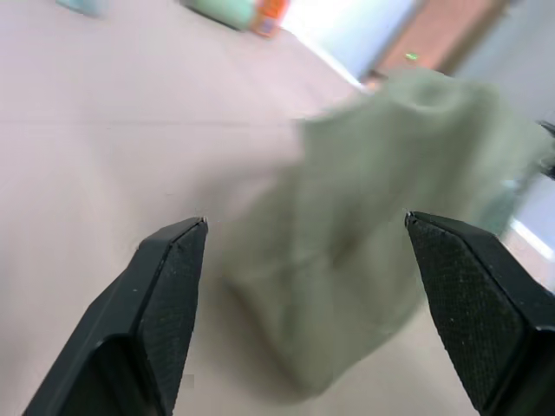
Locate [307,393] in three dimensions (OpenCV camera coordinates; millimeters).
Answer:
(14, 86, 160)

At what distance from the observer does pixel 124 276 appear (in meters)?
0.068

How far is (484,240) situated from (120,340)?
76 mm

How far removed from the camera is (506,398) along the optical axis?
0.206 ft

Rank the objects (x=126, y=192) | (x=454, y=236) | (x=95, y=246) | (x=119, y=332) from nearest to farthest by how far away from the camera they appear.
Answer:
(x=119, y=332) < (x=454, y=236) < (x=95, y=246) < (x=126, y=192)

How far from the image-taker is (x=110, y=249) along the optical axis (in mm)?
178

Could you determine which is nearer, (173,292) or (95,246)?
(173,292)

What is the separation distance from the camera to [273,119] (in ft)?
1.354

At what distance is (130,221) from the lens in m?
0.198

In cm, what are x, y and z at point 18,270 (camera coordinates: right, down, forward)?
(-11.3, 2.6, 14.7)

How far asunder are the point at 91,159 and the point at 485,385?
0.231 meters

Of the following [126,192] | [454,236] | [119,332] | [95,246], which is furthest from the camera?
[126,192]

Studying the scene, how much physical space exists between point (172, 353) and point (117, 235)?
0.134m

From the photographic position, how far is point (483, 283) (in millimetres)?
67

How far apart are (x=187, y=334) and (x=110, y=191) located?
0.156 m

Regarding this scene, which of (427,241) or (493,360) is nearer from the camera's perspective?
(493,360)

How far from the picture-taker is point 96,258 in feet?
0.558

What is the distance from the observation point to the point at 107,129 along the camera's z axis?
24.7 centimetres

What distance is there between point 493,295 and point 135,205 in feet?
0.637

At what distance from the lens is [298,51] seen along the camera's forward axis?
0.752 meters

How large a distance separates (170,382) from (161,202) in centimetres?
16.6

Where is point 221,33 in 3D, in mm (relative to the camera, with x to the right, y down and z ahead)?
(-92, -287, 549)
